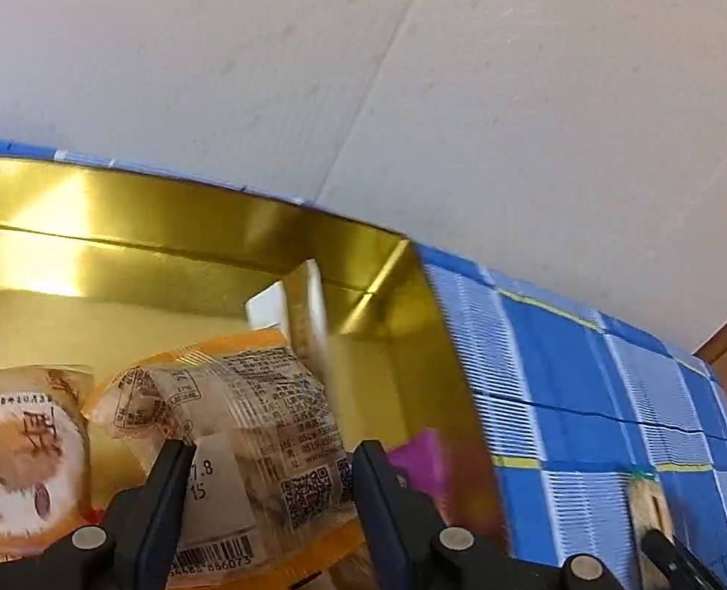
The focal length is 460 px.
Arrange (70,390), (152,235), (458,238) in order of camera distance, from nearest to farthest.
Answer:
(70,390)
(152,235)
(458,238)

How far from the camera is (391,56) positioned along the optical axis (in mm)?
294

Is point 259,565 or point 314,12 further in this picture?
point 314,12

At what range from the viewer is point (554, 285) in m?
0.505

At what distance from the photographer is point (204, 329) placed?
21.9cm

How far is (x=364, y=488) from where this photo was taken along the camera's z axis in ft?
0.324

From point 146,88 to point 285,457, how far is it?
0.278m

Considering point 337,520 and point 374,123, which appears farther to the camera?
point 374,123

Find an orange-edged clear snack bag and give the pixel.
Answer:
(228, 442)

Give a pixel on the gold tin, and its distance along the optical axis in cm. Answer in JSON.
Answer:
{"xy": [161, 228], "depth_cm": 22.4}

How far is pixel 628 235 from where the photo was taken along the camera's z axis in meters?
0.465

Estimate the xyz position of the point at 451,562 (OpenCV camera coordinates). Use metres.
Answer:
(0.018, 0.046, 0.070)

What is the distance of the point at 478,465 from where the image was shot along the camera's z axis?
18.9cm

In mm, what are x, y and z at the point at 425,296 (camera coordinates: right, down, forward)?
(34, 1, 251)

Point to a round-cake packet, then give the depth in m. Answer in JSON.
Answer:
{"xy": [10, 464], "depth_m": 0.106}

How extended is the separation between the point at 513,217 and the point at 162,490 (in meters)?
0.404

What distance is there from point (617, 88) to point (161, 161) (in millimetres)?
390

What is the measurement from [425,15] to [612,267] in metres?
0.377

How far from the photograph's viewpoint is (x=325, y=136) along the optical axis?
1.092ft

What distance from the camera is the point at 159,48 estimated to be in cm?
25.3
